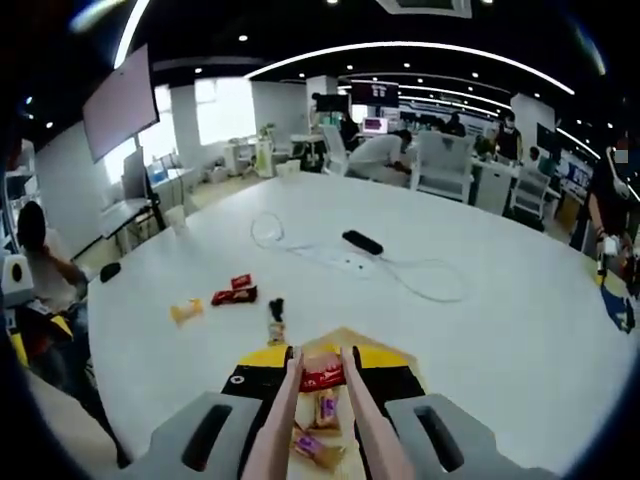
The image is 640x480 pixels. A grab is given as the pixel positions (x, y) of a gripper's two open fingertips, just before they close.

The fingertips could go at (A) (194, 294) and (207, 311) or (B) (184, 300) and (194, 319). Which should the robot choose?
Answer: B

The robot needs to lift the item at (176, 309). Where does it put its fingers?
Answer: [[181, 301], [191, 323]]

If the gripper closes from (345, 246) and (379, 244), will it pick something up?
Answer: Yes

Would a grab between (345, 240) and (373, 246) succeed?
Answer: No

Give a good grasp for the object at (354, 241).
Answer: [[343, 247], [370, 237]]

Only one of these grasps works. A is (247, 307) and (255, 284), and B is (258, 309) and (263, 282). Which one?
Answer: A

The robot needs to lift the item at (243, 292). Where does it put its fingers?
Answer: [[254, 307], [257, 284]]

